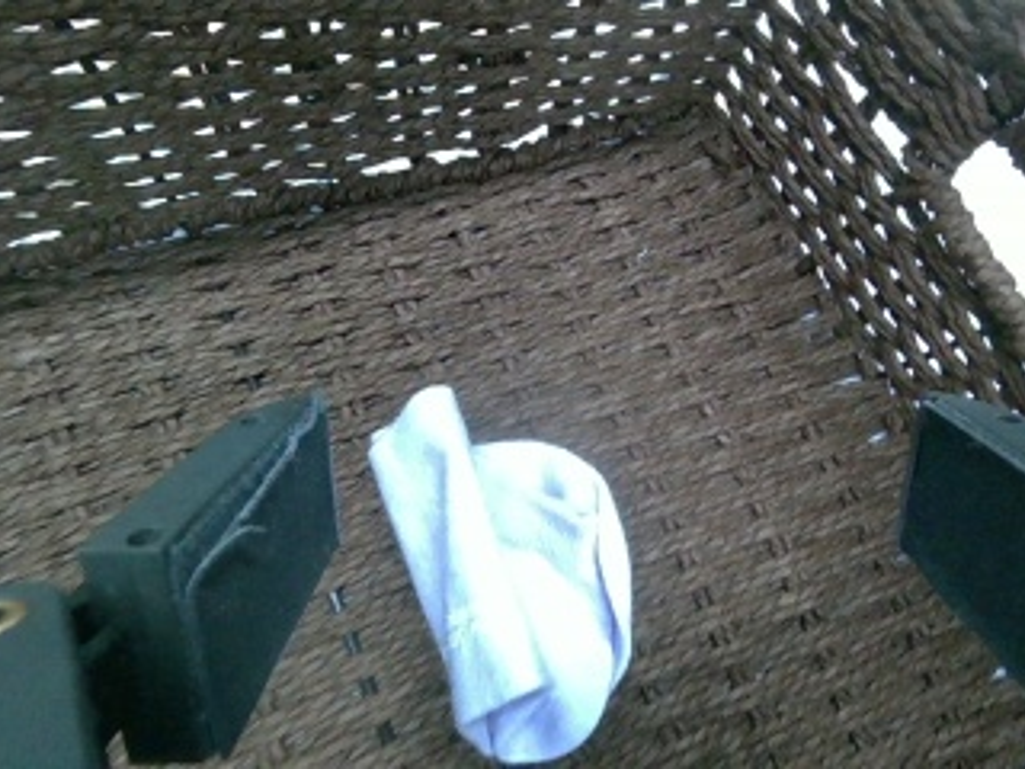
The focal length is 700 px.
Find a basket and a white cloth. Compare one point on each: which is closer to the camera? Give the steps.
Basket: pixel (568, 206), depth ~ 24.2 cm
White cloth: pixel (453, 504), depth ~ 17.0 cm
Compare the depths: 17.0 < 24.2
Closer: white cloth
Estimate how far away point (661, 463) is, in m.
0.218
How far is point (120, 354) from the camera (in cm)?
20.2
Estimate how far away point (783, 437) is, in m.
0.227
